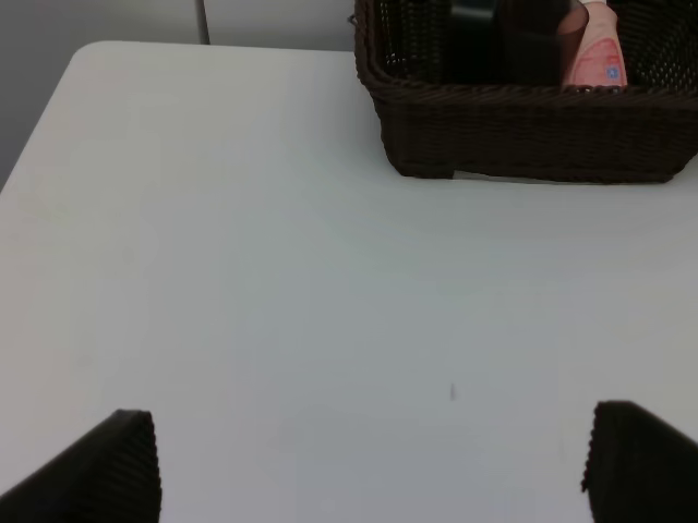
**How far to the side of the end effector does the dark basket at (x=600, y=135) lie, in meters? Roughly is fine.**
right: 0.18

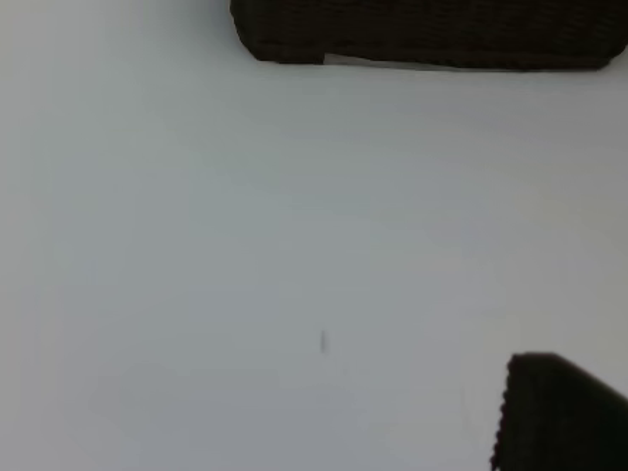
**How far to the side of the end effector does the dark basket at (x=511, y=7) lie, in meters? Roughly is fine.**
right: 0.18

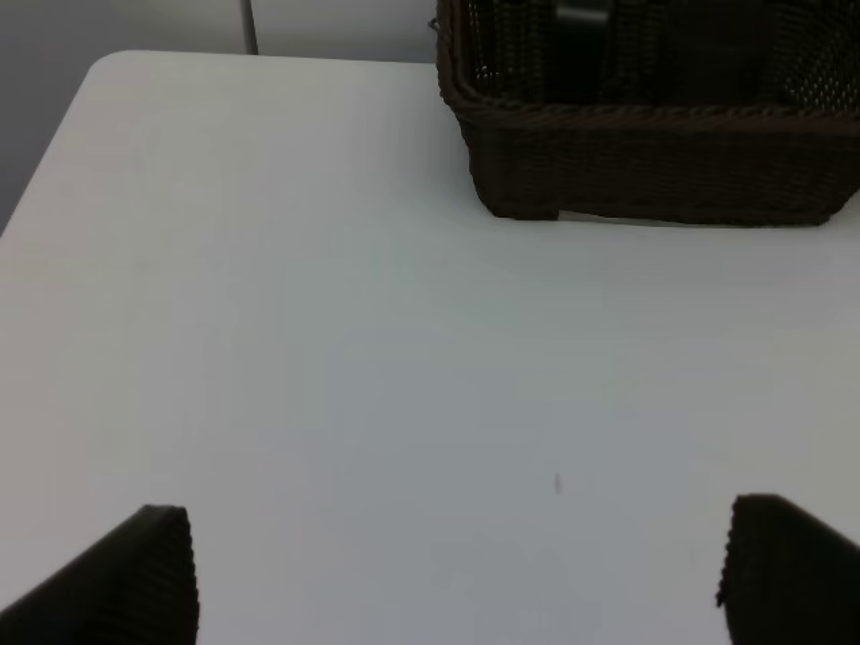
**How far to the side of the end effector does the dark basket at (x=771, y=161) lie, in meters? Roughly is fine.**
right: 0.19

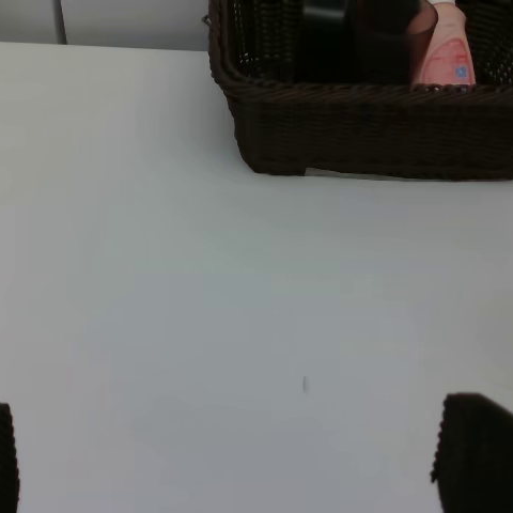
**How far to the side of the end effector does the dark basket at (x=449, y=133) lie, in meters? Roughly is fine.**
right: 0.18

